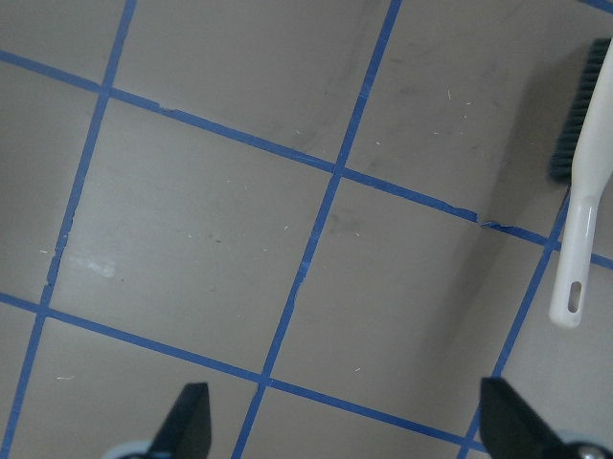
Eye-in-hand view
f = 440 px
the brush at (581, 158) above/below tool axis (wrist cam)	Up: 9.8 cm.
the brush at (581, 158) left/right of gripper	Right.
measured depth of the brush at (581, 158)	40.0 cm.
